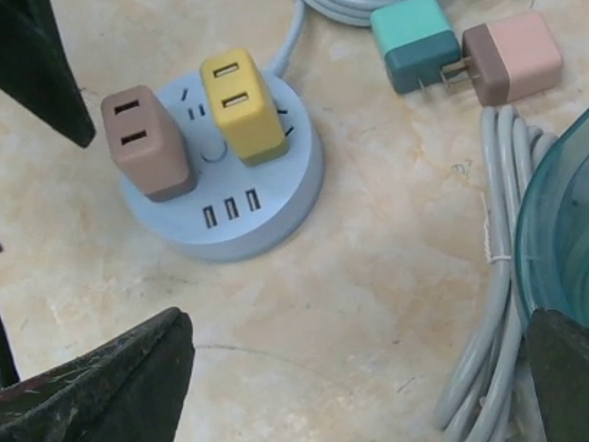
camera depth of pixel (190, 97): 36.1 cm
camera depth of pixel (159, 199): 33.5 cm
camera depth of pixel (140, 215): 33.9 cm
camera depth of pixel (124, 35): 42.8 cm
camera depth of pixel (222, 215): 32.8 cm
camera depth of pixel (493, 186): 28.6 cm
